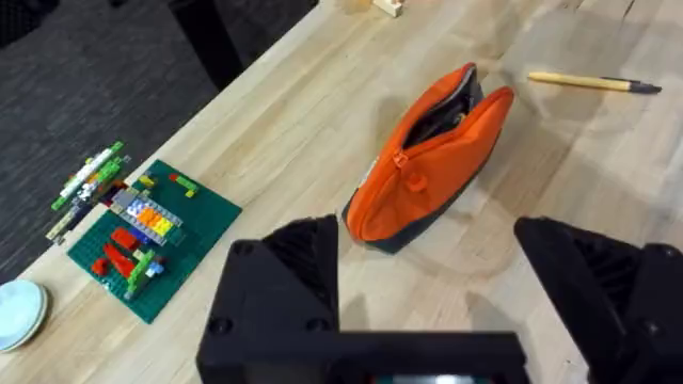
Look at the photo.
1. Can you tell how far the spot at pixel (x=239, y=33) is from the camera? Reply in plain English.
From where the picture was taken, the spot at pixel (x=239, y=33) is about 208.5 cm away.
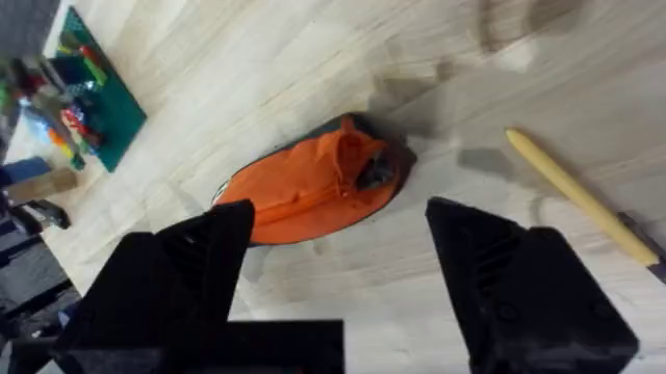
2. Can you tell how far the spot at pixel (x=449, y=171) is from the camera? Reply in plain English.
From where the picture was taken, the spot at pixel (x=449, y=171) is about 28.0 cm away.
